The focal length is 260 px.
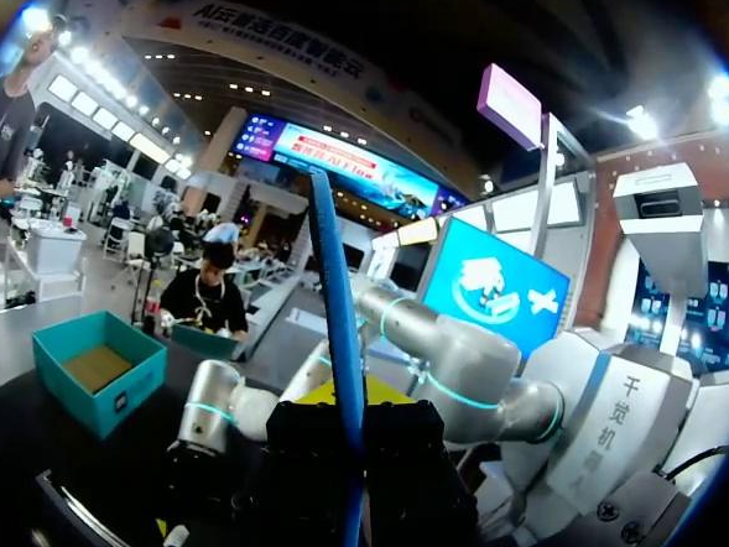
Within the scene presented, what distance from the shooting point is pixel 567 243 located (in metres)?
2.28

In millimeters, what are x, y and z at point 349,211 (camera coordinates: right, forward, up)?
(-384, 6725, 1636)

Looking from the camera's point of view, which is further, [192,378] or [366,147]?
[366,147]

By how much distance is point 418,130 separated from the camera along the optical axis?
500.1cm

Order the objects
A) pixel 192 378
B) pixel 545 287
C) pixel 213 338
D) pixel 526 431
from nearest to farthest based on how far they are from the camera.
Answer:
pixel 526 431 → pixel 192 378 → pixel 213 338 → pixel 545 287

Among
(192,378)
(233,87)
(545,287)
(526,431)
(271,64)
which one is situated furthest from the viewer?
(233,87)

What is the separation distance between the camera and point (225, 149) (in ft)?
18.77

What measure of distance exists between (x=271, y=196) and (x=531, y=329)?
21.378 ft

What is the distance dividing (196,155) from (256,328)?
6.15 meters

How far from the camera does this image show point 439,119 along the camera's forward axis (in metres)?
5.09

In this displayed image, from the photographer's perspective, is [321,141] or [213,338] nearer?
[213,338]

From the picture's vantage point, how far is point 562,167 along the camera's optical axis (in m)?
2.43

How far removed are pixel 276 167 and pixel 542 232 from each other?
6474mm

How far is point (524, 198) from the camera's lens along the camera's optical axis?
109.47 inches

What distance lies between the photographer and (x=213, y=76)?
166.29 inches

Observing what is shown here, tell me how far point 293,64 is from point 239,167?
3.16 m

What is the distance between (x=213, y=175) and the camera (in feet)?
18.76

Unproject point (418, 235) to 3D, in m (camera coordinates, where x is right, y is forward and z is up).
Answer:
(1.313, 6.185, 0.908)

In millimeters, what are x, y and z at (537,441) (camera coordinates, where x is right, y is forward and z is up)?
(342, 349, -325)

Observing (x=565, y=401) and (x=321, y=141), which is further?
(x=321, y=141)

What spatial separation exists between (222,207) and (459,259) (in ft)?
20.94

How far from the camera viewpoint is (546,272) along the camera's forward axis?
4.872 feet

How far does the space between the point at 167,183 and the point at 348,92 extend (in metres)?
4.83
